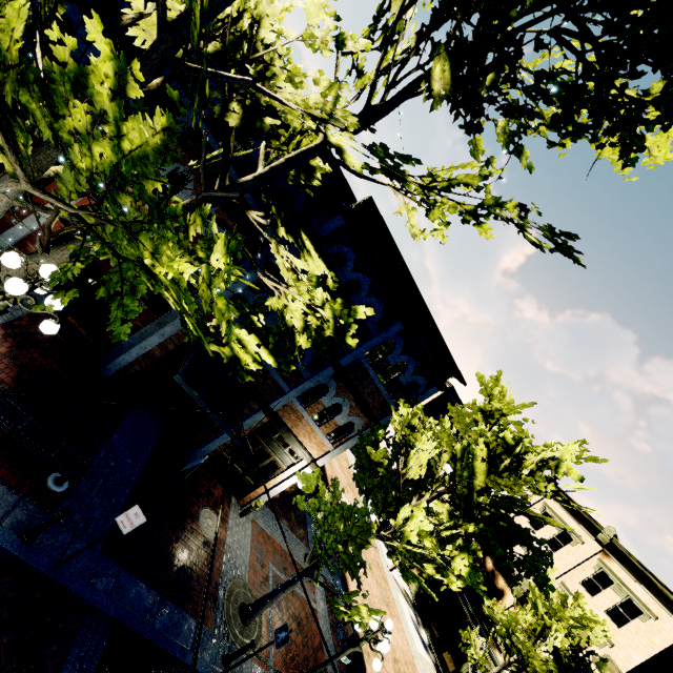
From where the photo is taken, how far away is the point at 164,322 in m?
10.6

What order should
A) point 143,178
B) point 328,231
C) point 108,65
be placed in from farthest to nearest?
point 328,231
point 143,178
point 108,65

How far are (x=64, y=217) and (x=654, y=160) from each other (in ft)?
38.0

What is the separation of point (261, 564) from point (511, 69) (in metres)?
14.6

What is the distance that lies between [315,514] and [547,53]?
12.6m

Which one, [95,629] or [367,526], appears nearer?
[95,629]

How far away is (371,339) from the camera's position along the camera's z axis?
1151 centimetres

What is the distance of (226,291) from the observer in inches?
401

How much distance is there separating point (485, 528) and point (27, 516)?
32.1ft

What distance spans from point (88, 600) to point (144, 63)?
9.27 meters

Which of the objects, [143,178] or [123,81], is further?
[143,178]

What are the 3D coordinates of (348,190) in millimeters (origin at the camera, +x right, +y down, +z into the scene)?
(364, -4379, 10117)

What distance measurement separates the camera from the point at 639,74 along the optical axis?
3926mm

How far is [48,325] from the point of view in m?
5.24

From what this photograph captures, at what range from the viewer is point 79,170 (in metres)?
4.25

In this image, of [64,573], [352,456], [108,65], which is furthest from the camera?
[352,456]

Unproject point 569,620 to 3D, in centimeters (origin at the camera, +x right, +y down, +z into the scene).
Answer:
(1196, 1461, 1728)

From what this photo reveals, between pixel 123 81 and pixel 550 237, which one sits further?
pixel 550 237

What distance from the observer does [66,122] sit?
411 centimetres

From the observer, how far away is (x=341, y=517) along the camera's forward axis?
9.52 m

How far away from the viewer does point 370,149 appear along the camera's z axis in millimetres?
5316

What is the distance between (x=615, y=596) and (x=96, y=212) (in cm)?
3233

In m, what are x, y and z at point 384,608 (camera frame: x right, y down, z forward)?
(2.96, 16.84, 20.84)
